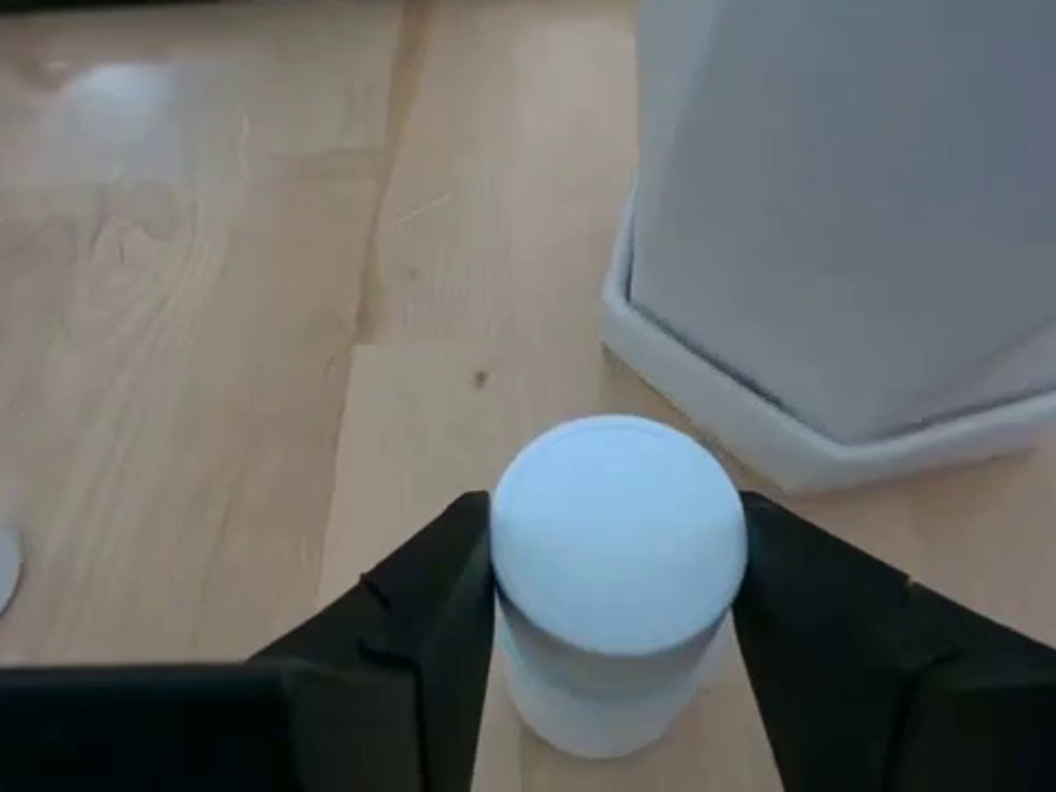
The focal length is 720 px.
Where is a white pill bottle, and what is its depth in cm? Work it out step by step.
Position in the image: (617, 548)
Endpoints: (499, 593), (743, 577)
Size in pixels = sqrt((743 - 499)^2 + (593 - 577)^2) = 245 px
Physical size ≈ 3.2 cm
Distance from the camera = focal length * physical size / size in pixels = 720 * 3.2 / 245 = 9.4 cm
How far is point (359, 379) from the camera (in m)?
0.197
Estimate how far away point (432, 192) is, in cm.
24.0
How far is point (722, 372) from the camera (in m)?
0.163
